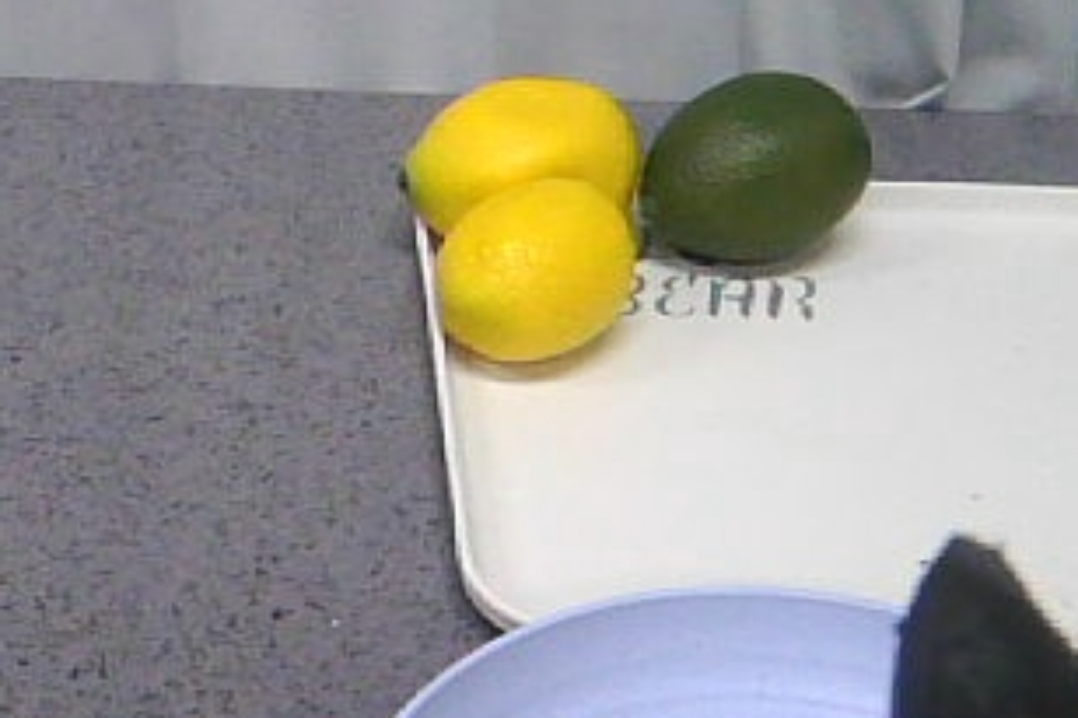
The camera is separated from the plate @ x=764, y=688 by 425 mm.
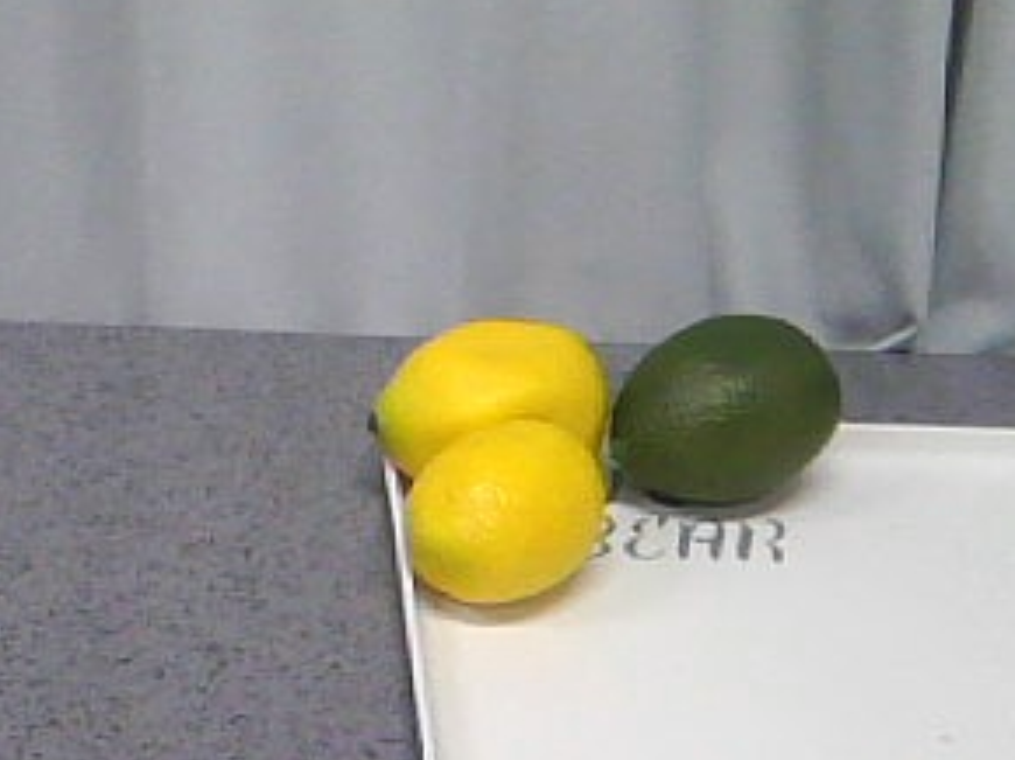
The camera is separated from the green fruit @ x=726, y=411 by 597 mm.
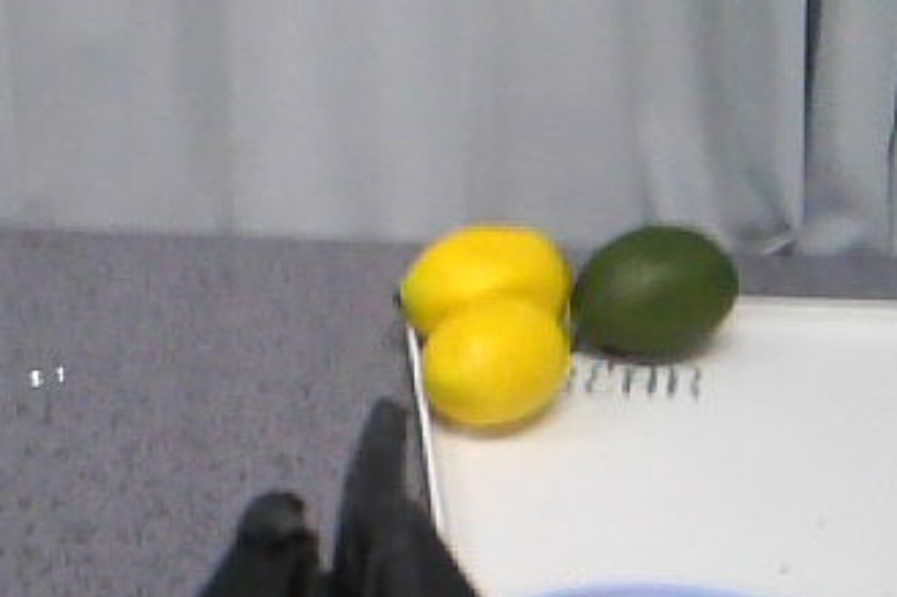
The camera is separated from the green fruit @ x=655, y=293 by 641 mm.
